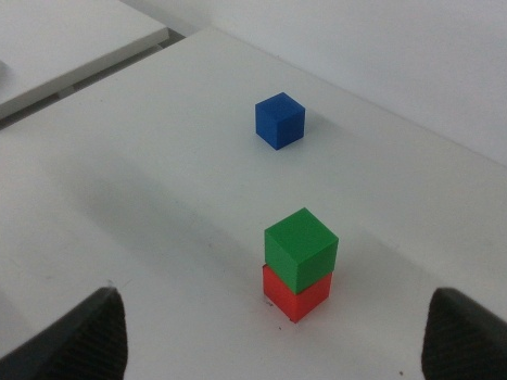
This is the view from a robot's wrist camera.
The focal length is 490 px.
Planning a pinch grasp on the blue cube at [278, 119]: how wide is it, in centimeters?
7.7 cm
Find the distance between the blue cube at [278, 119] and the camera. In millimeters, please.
656 mm
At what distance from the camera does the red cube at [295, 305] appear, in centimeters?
47.9 cm
